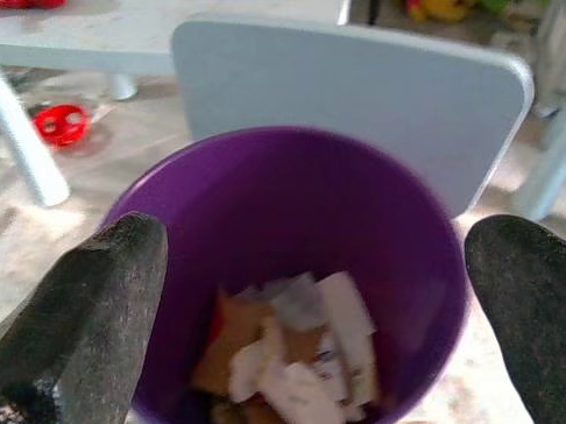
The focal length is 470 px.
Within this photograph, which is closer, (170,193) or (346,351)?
(170,193)

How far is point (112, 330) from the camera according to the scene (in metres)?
0.070

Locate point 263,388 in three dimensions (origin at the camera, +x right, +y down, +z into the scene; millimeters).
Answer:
(-21, 187, 506)

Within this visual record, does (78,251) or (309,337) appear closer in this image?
(78,251)

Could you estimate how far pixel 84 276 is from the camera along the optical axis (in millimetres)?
69

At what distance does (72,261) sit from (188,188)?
1.249 ft

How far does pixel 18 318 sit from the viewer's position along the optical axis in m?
0.062

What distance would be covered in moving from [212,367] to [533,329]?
0.500 metres

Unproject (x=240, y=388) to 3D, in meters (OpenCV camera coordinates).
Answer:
(-0.047, 0.192, 0.518)

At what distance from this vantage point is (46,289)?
2.64 inches

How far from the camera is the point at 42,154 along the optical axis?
1108mm

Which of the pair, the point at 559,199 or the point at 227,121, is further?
the point at 559,199

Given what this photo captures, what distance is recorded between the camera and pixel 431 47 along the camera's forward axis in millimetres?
445

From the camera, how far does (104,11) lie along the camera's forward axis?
897mm

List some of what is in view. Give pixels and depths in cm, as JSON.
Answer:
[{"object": "trash", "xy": [295, 362], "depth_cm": 55.3}]

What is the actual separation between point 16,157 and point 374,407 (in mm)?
981

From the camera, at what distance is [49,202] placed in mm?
1192

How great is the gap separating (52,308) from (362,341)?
51.5 cm
